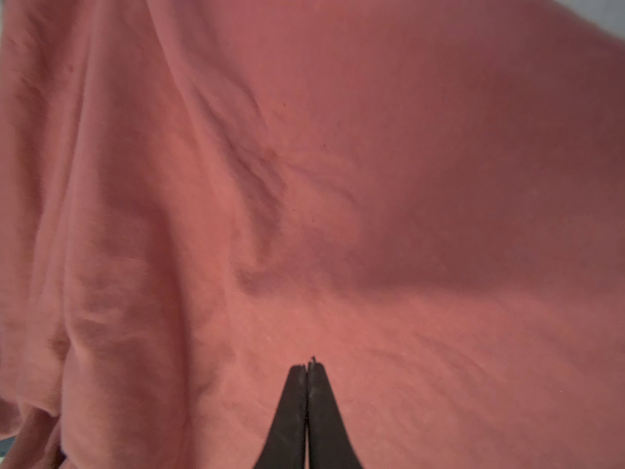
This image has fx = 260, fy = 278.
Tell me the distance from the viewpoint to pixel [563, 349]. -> 11.7 cm
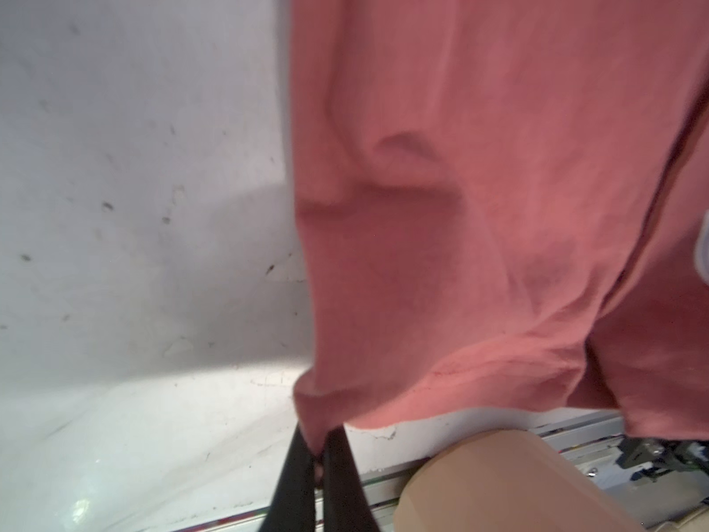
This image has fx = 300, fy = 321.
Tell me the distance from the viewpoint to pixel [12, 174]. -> 5.9 cm
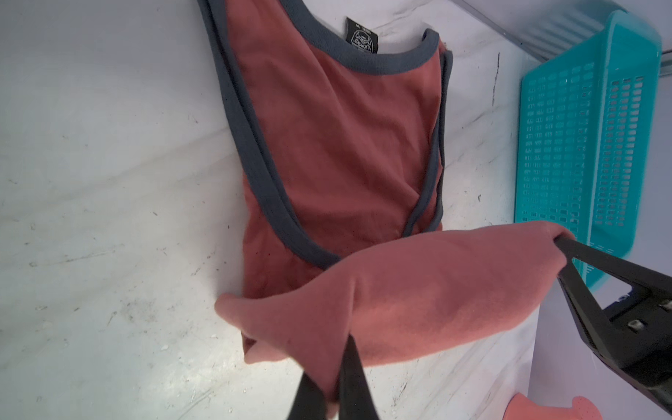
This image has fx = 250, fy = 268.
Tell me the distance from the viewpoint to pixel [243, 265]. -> 20.8 cm
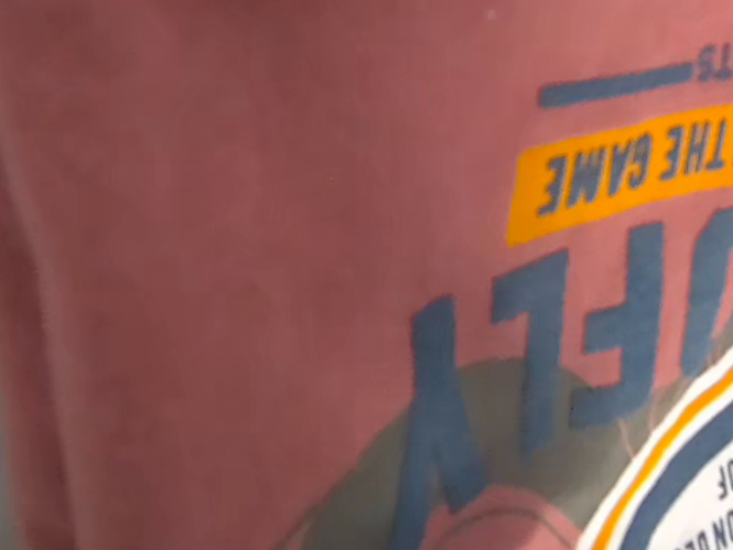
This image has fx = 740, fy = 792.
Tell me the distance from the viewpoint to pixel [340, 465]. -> 8.7 cm
